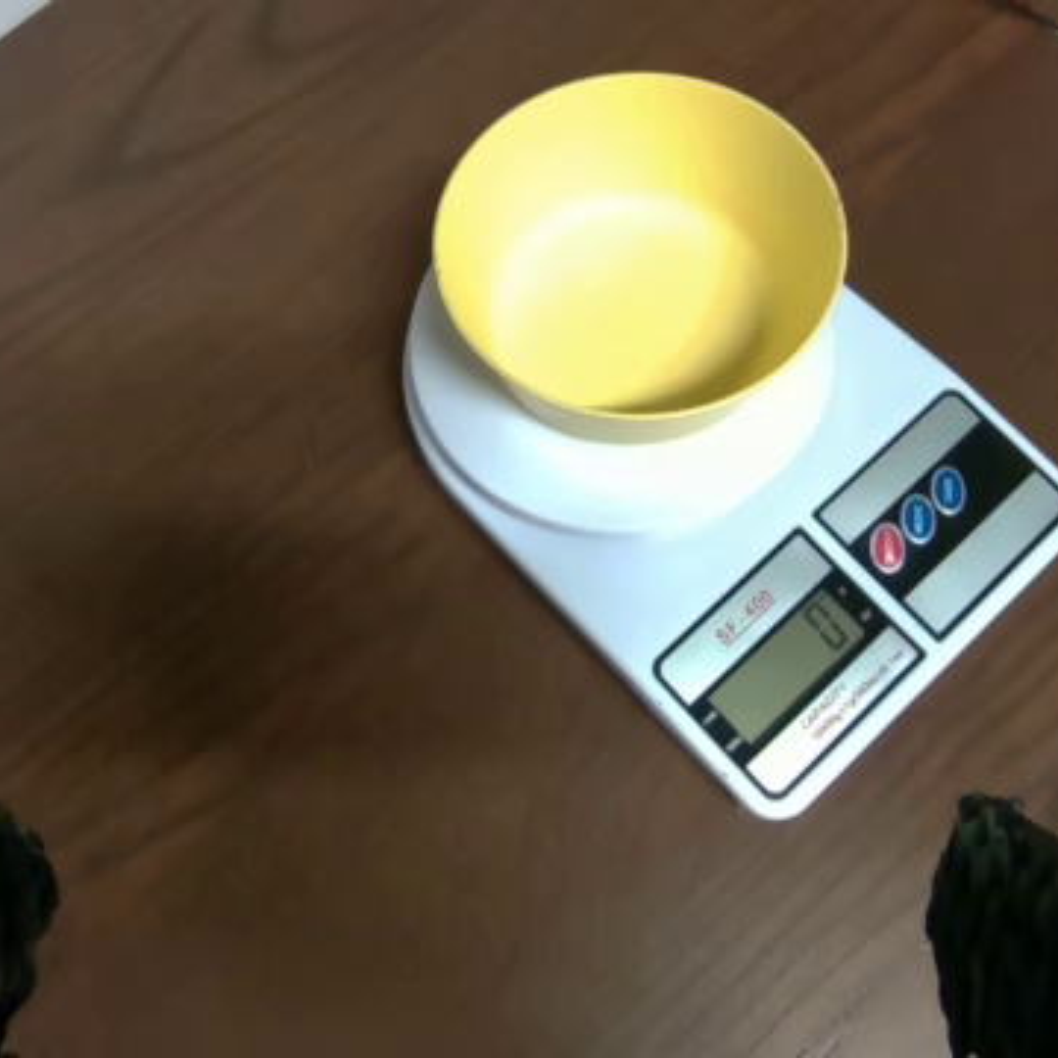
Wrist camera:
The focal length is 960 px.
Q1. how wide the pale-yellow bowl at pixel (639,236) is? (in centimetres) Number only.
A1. 11.7

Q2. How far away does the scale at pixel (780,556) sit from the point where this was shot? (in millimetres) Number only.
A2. 304

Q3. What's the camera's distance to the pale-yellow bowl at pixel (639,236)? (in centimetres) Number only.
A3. 32.4

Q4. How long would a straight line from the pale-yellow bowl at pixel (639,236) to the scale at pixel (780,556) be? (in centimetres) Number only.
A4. 11.8

